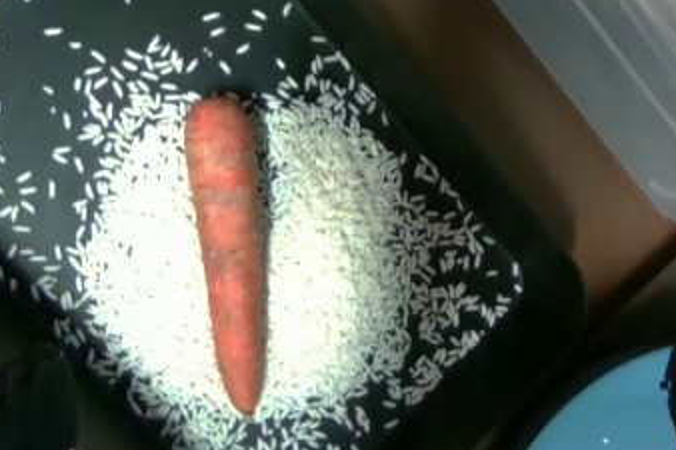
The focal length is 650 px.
Operator: Along the gripper's forward direction, how far do the fingertips have left to the carrot at column 219, row 135? (in mm) Number only.
Robot: 159
Operator: How far laterally do the gripper fingers have to travel to be aligned with the carrot at column 219, row 135? (in mm) Number only. Count right as positive.
Robot: -58
